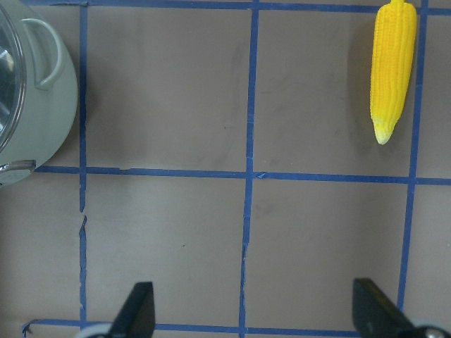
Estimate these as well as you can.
Scanning the photo from its left edge to its right, does the centre come after or before the corn?
Before.
To wedge a folded napkin into the gap between the corn and the lid, which side of the corn should it go against, from the camera's view: left or right?
Left.
Would pushing the lid toward the gripper mean moving it leftward in the camera's view?
No.
